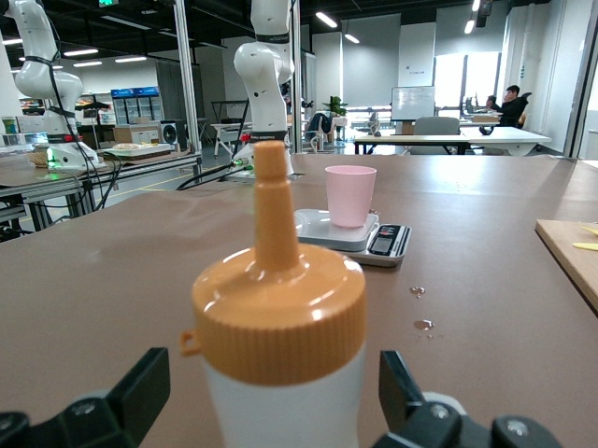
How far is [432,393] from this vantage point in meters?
0.261

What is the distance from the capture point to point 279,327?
0.276 ft

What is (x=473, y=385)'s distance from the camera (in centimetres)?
27.6

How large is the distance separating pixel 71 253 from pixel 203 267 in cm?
24.0

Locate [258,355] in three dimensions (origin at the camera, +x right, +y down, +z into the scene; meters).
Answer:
(-0.010, 0.031, 0.086)

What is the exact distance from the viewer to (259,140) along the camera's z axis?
1117 millimetres

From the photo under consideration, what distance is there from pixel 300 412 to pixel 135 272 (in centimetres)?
46.2

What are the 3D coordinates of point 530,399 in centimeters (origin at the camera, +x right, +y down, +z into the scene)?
(16.8, 12.7, 26.3)

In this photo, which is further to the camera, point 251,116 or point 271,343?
point 251,116

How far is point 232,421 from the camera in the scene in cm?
10.1

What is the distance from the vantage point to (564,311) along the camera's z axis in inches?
14.75

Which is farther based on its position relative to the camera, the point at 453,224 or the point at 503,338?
the point at 453,224

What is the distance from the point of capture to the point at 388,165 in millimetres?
1362

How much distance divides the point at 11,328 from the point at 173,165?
1.597 m

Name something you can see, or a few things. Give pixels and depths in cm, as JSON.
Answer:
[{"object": "bottle", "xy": [280, 317], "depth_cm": 8.5}]

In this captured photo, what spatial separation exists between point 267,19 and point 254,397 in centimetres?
112.6

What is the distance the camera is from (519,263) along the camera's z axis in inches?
19.31

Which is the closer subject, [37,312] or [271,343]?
[271,343]
